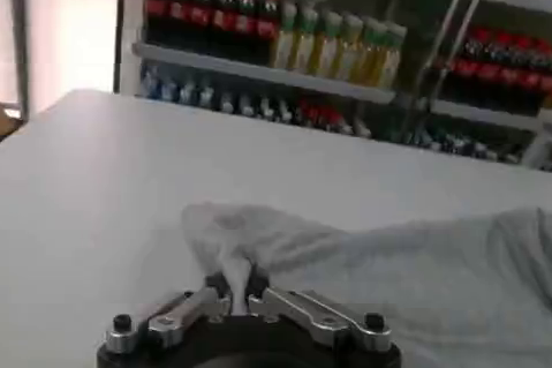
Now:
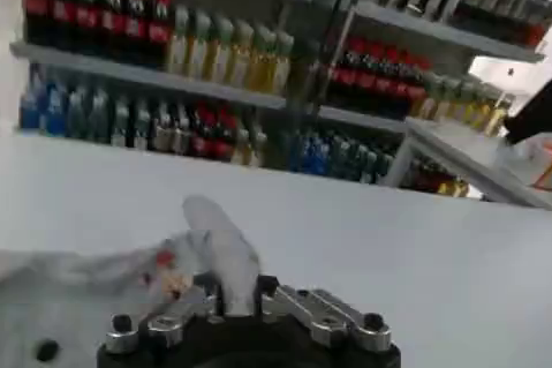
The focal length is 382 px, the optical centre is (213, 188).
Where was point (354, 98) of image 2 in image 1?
[472, 92]
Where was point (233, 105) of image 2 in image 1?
[337, 101]
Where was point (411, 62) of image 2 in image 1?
[547, 51]
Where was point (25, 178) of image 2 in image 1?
[182, 138]
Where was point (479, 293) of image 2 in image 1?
out of view
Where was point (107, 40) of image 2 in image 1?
[218, 38]
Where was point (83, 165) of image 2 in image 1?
[227, 132]
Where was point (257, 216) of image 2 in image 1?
[400, 184]
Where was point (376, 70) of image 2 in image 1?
[501, 61]
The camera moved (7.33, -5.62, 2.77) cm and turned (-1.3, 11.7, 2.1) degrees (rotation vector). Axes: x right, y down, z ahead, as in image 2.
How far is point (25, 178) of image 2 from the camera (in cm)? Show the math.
Same point in image 1: (182, 138)
Lens distortion: small
With the camera's turn undone = (182, 138) rotated by (1.3, -11.7, -2.1) degrees = (99, 130)
Parallax in x = 99 - 25 = 74 px
Pixels from centre = 99 - 213 = -114 px
Depth = (focal length * move right - pixels from centre * move ahead) / parallax = (382 * 7.33 - (-114) * 2.77) / 74 = (2800.06 - (-315.78)) / 74 = 3115.84 / 74 = 42.1 cm
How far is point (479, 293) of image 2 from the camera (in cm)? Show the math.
Same point in image 1: out of view, so can't triangulate
Estimated depth: about 43.2 cm
